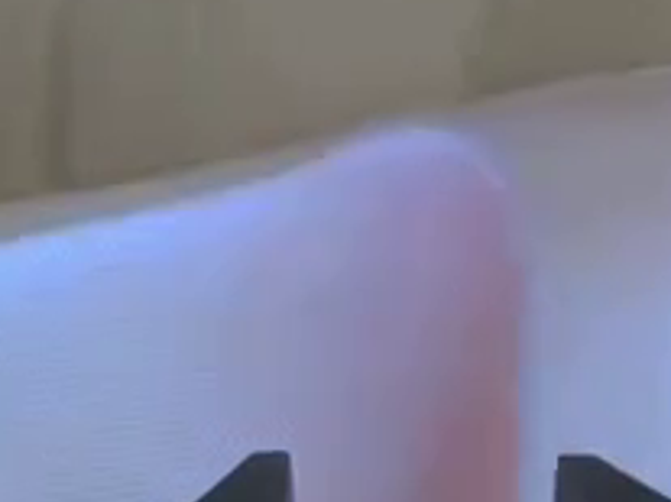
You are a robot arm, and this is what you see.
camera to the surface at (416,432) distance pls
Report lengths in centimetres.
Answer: 17.4 centimetres
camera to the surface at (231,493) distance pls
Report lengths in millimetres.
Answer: 87 millimetres
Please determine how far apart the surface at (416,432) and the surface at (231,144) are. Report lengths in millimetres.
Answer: 57 millimetres
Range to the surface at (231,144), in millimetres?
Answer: 175 millimetres
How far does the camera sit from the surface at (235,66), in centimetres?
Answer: 17.4 centimetres
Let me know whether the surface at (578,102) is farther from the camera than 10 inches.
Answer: no
